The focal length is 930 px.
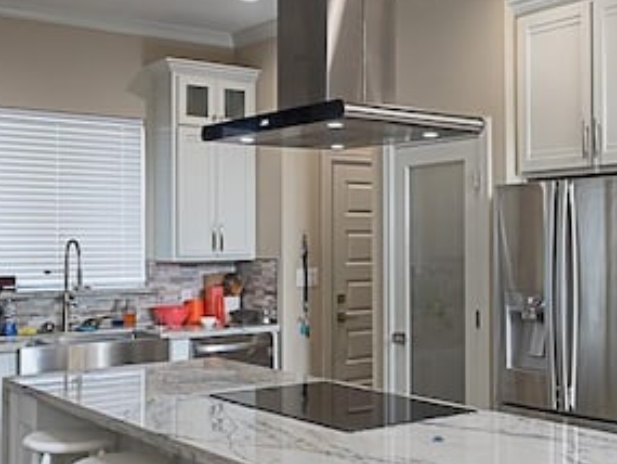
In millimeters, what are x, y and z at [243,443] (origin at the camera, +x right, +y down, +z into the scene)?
(-167, 557, 2508)

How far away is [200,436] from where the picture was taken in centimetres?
260

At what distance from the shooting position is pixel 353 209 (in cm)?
675

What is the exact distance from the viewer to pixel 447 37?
4.90m

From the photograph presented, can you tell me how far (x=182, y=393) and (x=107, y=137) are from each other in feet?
11.0

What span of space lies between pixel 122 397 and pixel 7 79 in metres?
3.34

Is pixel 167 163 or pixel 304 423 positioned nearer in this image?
pixel 304 423

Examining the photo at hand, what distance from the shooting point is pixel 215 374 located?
3.89 m

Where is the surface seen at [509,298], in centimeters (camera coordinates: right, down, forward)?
(94, 31, 431)

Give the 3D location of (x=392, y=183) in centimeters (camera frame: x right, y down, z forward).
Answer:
(47, -27, 517)

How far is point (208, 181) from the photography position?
20.8 ft

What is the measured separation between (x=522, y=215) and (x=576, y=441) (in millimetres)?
1965

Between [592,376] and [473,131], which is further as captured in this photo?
[592,376]

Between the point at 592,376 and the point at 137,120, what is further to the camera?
the point at 137,120

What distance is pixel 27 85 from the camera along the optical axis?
20.0 feet

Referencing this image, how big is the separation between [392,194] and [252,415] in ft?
8.05

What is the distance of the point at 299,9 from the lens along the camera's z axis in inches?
127

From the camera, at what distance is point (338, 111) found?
2.79 meters

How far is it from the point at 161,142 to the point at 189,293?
1075 millimetres

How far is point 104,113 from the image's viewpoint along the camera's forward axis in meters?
6.36

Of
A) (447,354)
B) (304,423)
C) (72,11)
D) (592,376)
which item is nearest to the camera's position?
(304,423)

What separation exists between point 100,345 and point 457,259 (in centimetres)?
224

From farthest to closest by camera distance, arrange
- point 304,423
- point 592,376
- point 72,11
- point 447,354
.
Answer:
1. point 72,11
2. point 447,354
3. point 592,376
4. point 304,423
